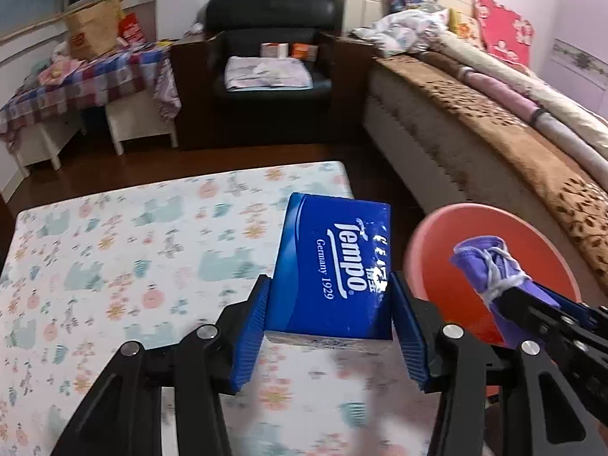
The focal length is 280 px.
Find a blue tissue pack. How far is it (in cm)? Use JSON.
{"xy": [328, 288], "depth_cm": 10.8}
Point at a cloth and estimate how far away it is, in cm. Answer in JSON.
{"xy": [246, 73], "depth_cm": 106.4}
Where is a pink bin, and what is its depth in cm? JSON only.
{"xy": [435, 280], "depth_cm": 35.4}
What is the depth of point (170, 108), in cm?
100.9
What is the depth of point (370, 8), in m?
1.398
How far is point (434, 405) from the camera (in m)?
0.162
